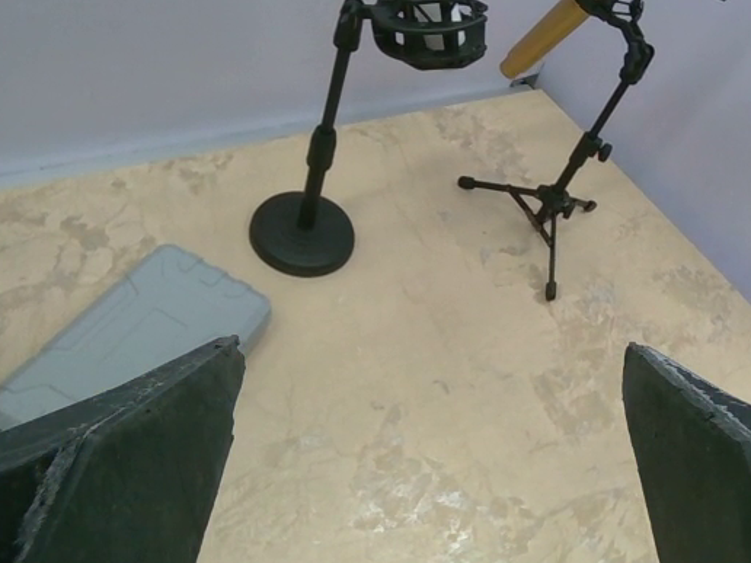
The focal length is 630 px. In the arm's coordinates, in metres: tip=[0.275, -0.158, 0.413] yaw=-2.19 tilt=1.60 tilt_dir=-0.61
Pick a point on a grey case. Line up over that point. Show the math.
Grey case: pixel (176, 306)
Where the gripper would land: below the image
Offset right in the image ≈ -0.132 m
Offset up in the image ≈ 0.242 m
Image right, in the arm's axes = (cos(yaw), sin(yaw)) = (cos(-2.19), sin(-2.19)) = (-0.580, -0.814)
Image up, in the arm's axes = (-sin(yaw), cos(yaw)) = (0.814, -0.580)
Move = offset right × image right + offset up × image up = -0.132 × (-0.580, -0.814) + 0.242 × (0.814, -0.580) = (0.274, -0.033) m
New position = tip + move = (0.275, -0.158) + (0.274, -0.033) = (0.549, -0.191) m
Length of the move = √(0.274² + (-0.033)²) = 0.276 m
Lined up already (within 0.02 m)? 0.276 ≥ 0.02, so no
